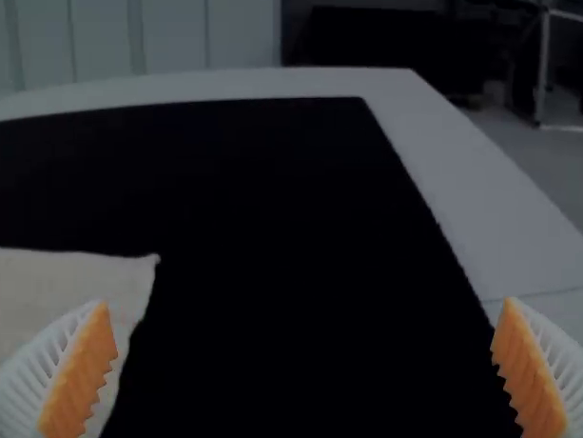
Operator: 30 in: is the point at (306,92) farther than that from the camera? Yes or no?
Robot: Yes
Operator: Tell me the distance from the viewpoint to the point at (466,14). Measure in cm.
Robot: 350.9
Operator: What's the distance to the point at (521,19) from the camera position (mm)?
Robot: 3534
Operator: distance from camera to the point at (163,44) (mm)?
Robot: 3299
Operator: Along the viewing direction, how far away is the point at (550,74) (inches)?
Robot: 132.5
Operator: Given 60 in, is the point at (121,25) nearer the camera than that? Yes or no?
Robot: No
